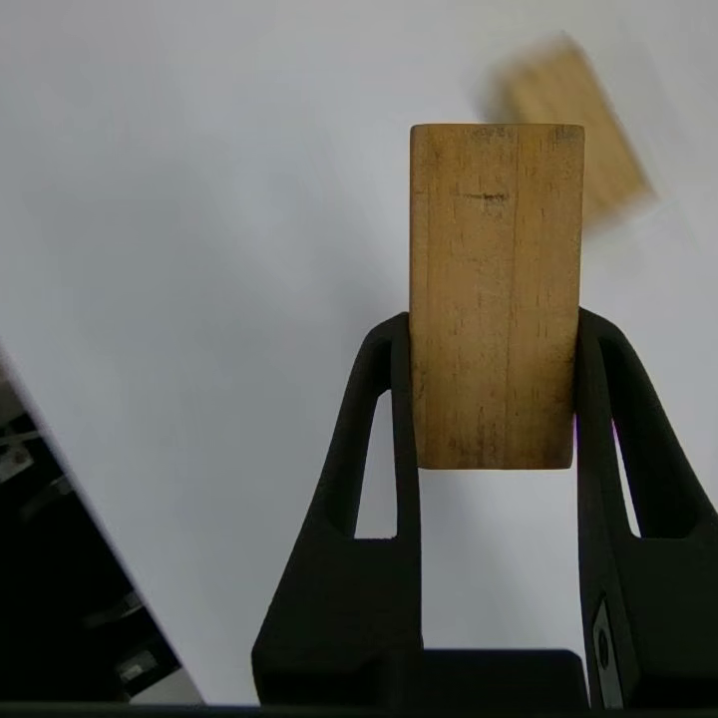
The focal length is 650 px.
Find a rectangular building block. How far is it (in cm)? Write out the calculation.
Pixel: (496, 289)
Edges: (495, 469), (497, 124)
Span in the image = √((497 − 495)² + (469 − 124)²) = 345 px
Real span ≈ 6.4 cm
Distance = focal length × real span ÷ span in the image = 650 × 6.4 ÷ 345 = 12.1 cm
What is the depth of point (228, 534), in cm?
24.8
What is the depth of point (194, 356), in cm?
25.0
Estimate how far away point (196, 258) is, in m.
0.25
